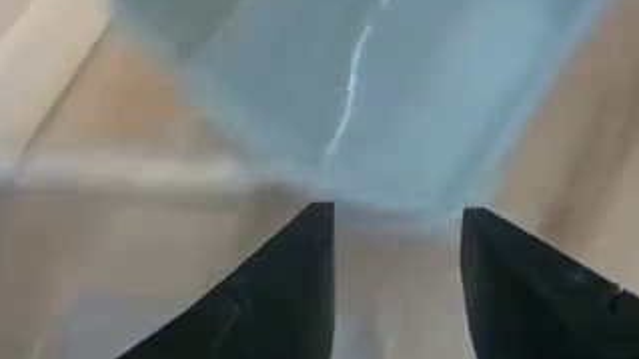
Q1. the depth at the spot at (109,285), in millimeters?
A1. It's about 257 mm away.

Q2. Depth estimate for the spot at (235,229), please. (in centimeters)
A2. Somewhere near 26.2 cm.

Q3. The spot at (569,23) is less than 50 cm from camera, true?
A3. Yes

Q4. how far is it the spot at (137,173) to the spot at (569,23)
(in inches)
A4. Somewhere around 7.9 in.

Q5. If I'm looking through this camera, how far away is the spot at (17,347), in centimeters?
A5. I'd say 25.0 cm.

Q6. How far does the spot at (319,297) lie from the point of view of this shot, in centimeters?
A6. It's roughly 8.6 cm from the lens.

